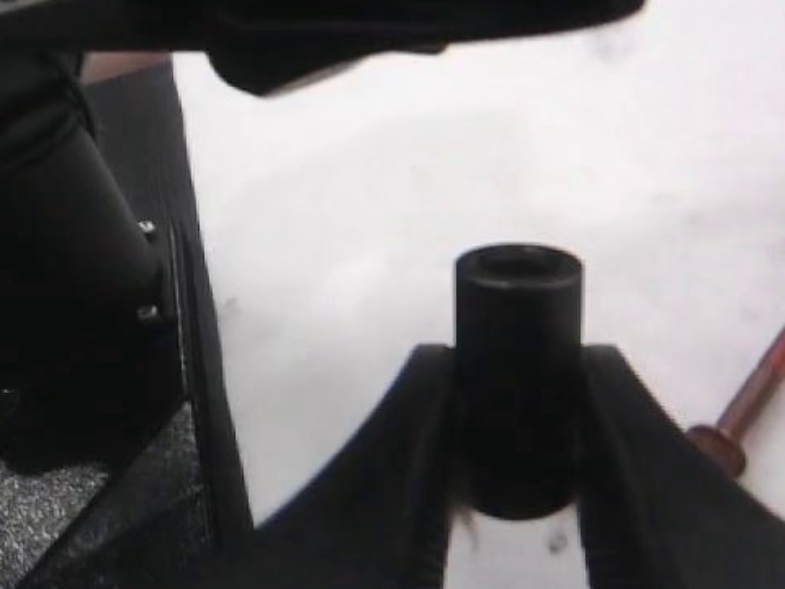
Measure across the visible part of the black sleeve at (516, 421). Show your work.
Actual size ~ 3.6 cm
Edges: (515, 519), (519, 244)
Apparent size = sqrt((519 - 515)**2 + (519 - 244)**2) = 275 px
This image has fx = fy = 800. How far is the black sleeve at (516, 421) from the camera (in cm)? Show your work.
Distance = focal length * actual size / apparent size = 800 * 3.6 / 275 = 10.5 cm
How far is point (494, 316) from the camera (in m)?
0.103
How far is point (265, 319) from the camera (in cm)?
35.3
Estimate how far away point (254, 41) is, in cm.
13.3
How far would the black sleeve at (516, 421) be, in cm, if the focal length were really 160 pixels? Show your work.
Distance = focal length * actual size / apparent size = 160 * 3.6 / 275 = 2.1 cm
